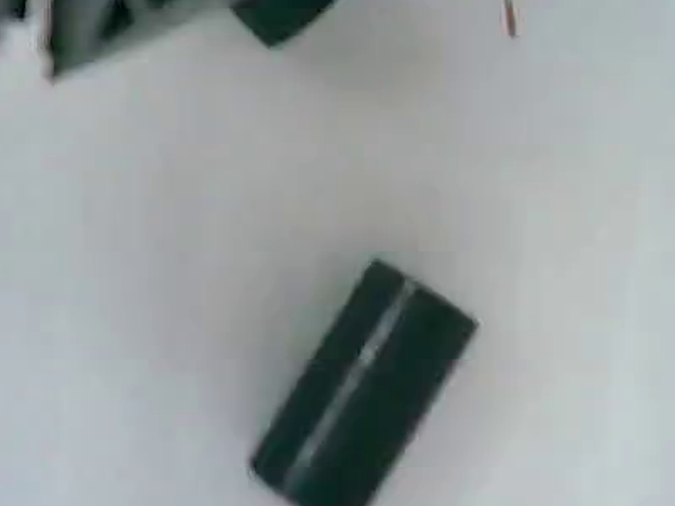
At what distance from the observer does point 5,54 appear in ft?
0.392

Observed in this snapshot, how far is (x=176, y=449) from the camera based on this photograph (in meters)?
0.140

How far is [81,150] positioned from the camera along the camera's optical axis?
12.6 cm

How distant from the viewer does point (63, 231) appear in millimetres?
128

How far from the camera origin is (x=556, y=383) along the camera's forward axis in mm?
160

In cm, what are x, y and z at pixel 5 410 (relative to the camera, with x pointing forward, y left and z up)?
(13.1, 5.7, -2.7)

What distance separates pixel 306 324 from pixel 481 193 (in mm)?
41

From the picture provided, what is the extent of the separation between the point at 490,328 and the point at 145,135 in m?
0.075

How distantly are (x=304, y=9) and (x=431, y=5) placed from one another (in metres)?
0.031

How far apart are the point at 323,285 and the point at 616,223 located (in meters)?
0.061

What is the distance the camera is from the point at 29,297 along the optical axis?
0.425 feet

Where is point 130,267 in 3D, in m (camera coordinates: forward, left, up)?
(0.133, 0.036, -0.003)

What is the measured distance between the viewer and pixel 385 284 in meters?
0.123

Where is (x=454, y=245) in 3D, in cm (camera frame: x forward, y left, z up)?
(14.6, -2.2, 0.1)

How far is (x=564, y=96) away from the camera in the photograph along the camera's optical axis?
0.145m

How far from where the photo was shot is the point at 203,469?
0.466ft

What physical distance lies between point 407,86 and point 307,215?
0.029m

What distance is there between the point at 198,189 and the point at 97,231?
0.018 meters
